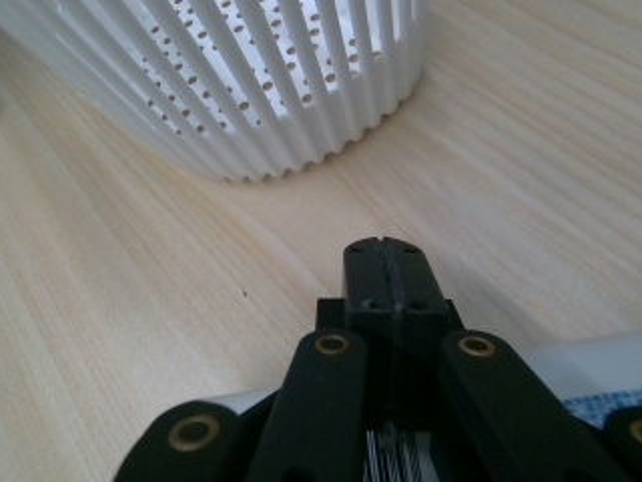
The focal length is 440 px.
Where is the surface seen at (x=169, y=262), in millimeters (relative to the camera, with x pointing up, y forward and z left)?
(-7, 153, 52)

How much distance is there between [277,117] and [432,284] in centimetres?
6.7

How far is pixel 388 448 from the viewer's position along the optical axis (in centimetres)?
8.0

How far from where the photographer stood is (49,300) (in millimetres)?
159

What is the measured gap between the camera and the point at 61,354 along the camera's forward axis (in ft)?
0.49

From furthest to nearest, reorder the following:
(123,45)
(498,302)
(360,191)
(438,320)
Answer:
1. (360,191)
2. (498,302)
3. (123,45)
4. (438,320)

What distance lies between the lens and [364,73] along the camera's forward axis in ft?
0.41

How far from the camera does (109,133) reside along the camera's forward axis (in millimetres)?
185

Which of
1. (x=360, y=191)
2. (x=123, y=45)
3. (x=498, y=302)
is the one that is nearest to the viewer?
(x=123, y=45)

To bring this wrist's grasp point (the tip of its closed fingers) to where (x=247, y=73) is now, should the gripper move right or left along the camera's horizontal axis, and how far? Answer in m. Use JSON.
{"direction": "left", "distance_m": 0.030}

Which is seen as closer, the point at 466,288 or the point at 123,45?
the point at 123,45

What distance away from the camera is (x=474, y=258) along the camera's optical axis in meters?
0.13

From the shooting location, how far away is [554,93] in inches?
5.57

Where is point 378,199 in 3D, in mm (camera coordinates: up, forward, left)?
(13, 142, -19)

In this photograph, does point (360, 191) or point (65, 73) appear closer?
point (65, 73)

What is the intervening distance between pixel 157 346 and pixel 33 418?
1.83 inches

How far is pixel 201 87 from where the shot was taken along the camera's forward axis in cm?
11.1

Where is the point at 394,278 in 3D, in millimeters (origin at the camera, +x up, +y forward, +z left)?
(-7, 87, -15)

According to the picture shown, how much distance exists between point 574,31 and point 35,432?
22.4 cm

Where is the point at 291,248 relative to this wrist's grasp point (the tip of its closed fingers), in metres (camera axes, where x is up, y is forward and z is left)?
(0.006, 0.031, 0.022)

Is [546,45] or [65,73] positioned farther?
[546,45]

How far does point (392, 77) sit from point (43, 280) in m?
0.14

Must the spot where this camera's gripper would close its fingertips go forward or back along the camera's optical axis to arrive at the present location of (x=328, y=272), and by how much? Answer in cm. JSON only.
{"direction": "forward", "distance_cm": 2.5}

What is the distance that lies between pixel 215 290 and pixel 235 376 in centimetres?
2.9

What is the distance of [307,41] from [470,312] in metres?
0.08

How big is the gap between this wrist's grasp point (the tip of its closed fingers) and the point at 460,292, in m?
0.03

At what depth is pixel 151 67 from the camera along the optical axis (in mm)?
105
